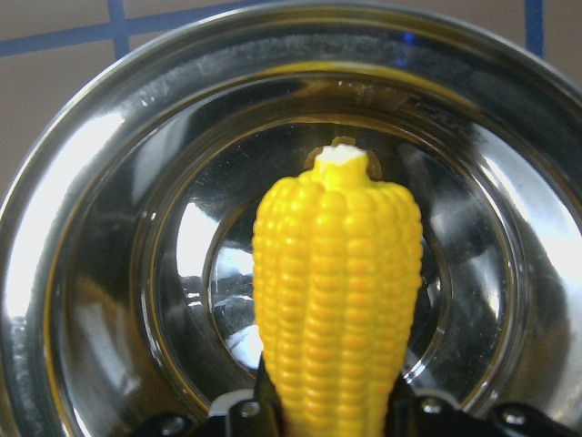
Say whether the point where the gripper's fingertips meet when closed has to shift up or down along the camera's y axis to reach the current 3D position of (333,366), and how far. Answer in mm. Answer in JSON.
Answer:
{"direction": "up", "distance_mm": 19}

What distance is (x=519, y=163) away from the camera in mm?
154

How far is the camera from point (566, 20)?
231 millimetres

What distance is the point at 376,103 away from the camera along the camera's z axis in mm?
165

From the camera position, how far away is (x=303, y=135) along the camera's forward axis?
195 millimetres

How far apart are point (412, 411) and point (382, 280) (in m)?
0.036

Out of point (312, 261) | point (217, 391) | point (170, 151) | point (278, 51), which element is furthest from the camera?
point (217, 391)

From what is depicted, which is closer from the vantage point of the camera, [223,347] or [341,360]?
[341,360]

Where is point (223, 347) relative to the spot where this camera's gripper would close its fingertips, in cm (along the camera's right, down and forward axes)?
(-5.0, 1.3, 7.3)

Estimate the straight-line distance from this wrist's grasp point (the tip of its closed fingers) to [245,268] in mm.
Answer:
83

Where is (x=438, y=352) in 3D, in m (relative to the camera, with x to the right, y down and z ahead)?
(0.076, 0.069, 0.220)

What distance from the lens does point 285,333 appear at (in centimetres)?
11.4

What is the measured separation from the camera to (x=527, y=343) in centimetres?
18.3

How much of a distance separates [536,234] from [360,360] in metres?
0.103

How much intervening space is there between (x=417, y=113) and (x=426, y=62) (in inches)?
1.33

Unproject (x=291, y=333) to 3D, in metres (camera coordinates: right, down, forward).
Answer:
(0.000, 0.030, 0.113)

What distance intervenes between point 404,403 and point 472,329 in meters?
0.111

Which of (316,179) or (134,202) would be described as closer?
(316,179)

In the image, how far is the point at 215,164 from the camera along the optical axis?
0.638 feet

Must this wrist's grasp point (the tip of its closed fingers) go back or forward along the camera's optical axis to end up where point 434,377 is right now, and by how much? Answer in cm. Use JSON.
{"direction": "forward", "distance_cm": 5.8}

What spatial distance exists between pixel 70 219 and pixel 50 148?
0.025 meters

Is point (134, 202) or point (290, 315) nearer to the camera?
point (290, 315)

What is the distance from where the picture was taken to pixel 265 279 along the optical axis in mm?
116

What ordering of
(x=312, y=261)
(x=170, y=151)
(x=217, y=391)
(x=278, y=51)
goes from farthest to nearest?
(x=217, y=391) → (x=170, y=151) → (x=278, y=51) → (x=312, y=261)

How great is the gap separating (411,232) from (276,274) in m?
0.038

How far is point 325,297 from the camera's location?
10.9 centimetres

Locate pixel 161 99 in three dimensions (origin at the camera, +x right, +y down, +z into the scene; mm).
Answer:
(-43, -40, 139)
